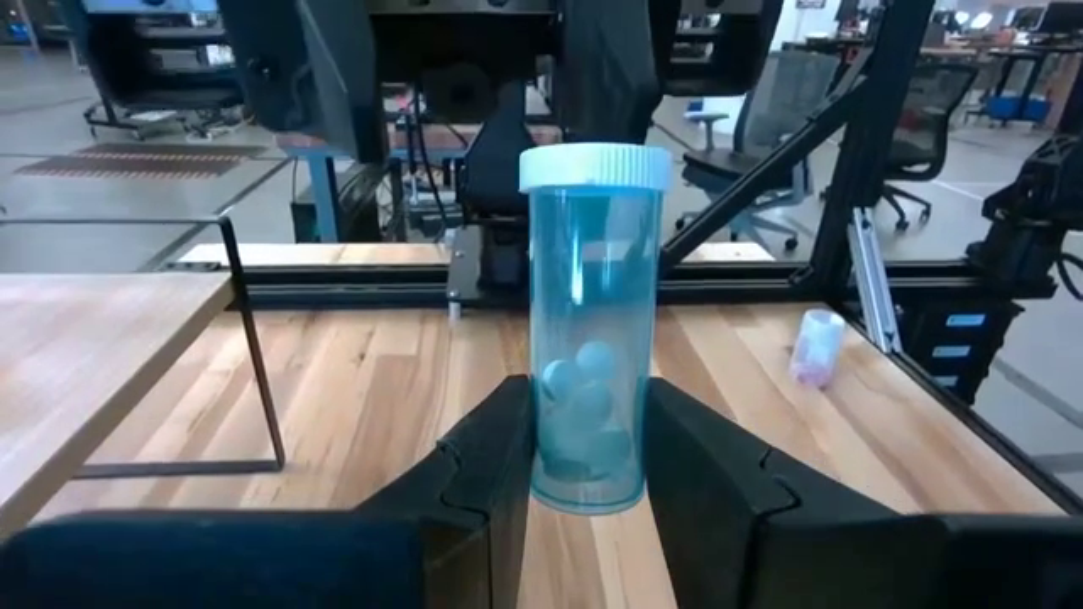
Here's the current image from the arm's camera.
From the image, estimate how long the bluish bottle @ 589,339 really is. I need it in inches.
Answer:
2.5 inches
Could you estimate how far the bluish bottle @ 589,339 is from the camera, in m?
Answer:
0.095 metres
